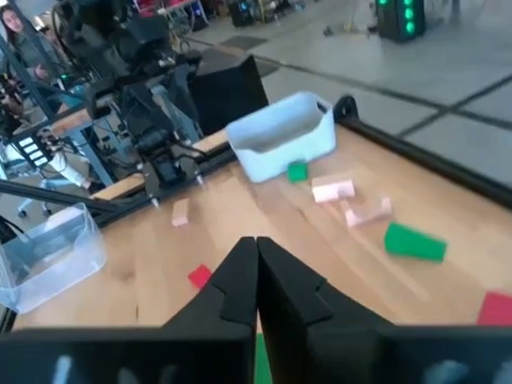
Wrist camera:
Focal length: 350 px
Operator: how much sideways and how much vertical for the gripper to target the red block at (x=501, y=310)
I need it in centimeters. Round it. Say it as you would aloud.
Robot: Twenty-five centimetres right, seventeen centimetres down
Operator: In the approach direction, what's the distance between the fingertips and the red block at (x=501, y=310) (centimeters)? Round it. Say it as you would aloud.
Robot: Seventeen centimetres
Operator: Estimate how far the small green block at (x=406, y=241) sits to the left or right of the gripper tips. I need it in centimeters. Round it. Say it as you would aloud.
Robot: Twenty-one centimetres right
Operator: How much more forward travel do the fingers need to be level with the small green block at (x=406, y=241) (centimeters)? Round it. Say it as you would aloud.
Robot: Twenty-seven centimetres
